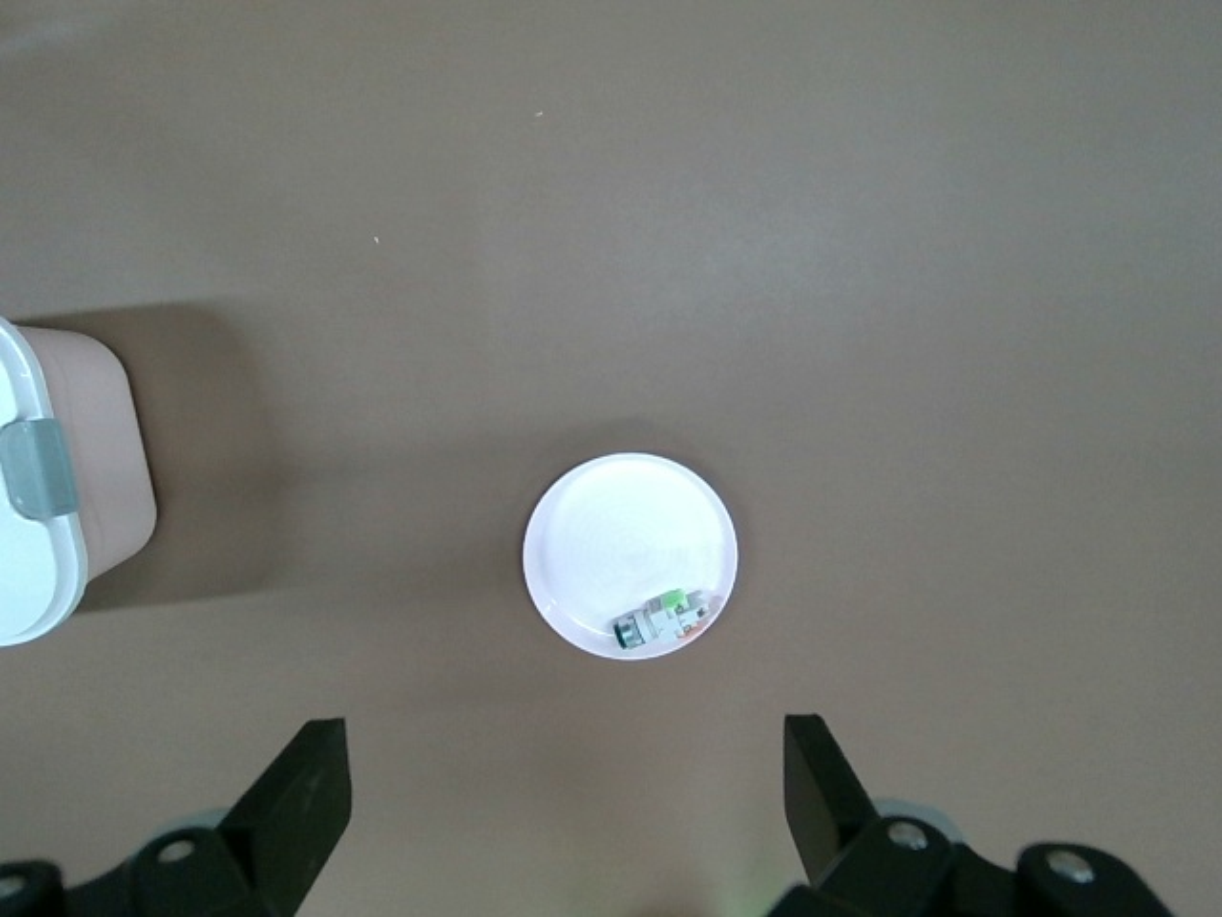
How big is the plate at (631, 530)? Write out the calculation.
Actual size: about 18.4 cm
Edges: (524, 556), (736, 556)
Size in pixels = 736 - 524 = 212 px
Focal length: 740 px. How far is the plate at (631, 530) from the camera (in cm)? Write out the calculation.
Depth = focal length * actual size / size in pixels = 740 * 18.4 / 212 = 64.2 cm
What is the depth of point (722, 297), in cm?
61.7
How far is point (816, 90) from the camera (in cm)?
59.0
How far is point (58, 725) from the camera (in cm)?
67.8
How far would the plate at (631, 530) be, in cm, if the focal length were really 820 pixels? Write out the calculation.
Depth = focal length * actual size / size in pixels = 820 * 18.4 / 212 = 71.2 cm
